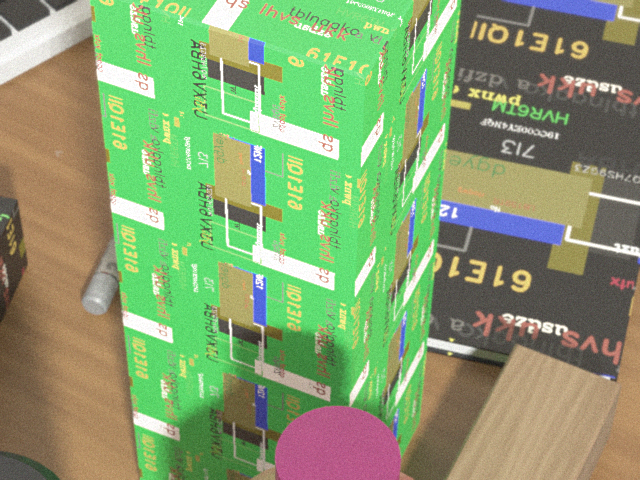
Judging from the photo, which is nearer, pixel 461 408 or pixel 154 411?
pixel 154 411

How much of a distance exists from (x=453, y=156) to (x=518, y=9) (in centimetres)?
9.1

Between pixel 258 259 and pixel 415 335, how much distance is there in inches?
4.08

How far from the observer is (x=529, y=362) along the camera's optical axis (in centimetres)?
62.4

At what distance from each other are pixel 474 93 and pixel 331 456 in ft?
1.076

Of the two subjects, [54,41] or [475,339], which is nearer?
[475,339]

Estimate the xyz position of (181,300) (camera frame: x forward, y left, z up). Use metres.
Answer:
(0.530, 0.040, -0.017)

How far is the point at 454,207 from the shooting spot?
70.1 cm

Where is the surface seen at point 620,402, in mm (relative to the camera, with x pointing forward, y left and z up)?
(654, -107, -58)

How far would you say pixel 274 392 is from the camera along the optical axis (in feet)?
1.782

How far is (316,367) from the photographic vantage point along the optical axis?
20.67 inches

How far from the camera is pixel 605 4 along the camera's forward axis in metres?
0.777

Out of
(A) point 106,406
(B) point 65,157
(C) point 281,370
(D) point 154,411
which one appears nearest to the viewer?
(C) point 281,370

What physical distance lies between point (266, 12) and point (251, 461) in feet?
0.593

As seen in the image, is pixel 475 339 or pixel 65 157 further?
pixel 65 157

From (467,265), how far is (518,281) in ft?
0.065

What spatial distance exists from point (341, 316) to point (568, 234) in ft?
0.692

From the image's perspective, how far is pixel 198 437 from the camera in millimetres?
580

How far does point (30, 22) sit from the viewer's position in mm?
755

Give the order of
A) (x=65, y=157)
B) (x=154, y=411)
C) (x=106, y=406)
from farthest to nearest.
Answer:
(x=65, y=157)
(x=106, y=406)
(x=154, y=411)

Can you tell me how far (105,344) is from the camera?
0.667 meters

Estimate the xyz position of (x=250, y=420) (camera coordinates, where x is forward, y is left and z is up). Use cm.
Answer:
(56.0, 2.1, -5.5)

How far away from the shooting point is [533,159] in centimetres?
71.8
